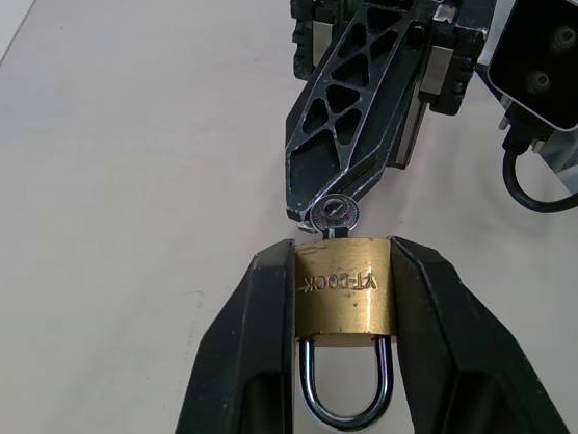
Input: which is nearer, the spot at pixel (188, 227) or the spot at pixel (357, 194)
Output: The spot at pixel (357, 194)
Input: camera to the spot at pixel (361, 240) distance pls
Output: About 3.8 inches
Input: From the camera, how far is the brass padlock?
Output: About 3.5 inches
